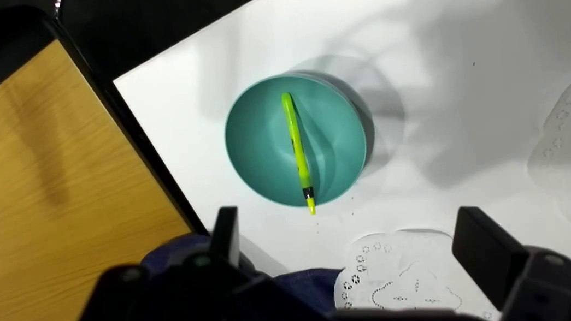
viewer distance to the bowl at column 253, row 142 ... 0.541 meters.
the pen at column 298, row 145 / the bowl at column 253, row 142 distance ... 0.065 meters.
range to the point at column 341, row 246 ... 0.598 meters.
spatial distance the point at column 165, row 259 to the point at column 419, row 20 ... 0.475 meters.
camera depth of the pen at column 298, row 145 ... 0.514 meters.
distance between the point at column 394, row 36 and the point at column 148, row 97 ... 0.334 meters.
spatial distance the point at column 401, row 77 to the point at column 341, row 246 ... 0.259 meters.
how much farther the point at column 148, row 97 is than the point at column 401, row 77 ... 0.080 meters.
